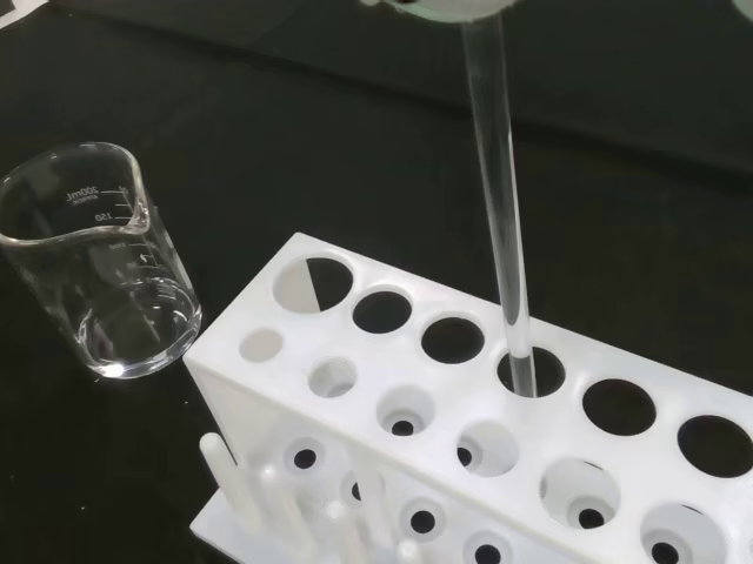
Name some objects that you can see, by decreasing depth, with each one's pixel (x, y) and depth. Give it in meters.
clear glass beaker: [80, 226], 0.366 m
white test tube rack: [364, 414], 0.233 m

